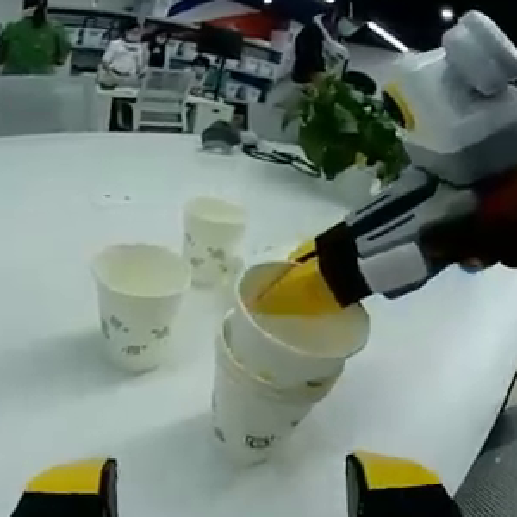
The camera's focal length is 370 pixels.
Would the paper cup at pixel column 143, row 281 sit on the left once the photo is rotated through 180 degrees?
no

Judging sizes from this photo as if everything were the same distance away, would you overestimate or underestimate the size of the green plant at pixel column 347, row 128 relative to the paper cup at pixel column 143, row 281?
underestimate

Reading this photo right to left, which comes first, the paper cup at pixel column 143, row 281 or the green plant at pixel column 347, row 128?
the green plant

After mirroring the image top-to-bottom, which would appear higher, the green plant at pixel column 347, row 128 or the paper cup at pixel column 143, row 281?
the paper cup

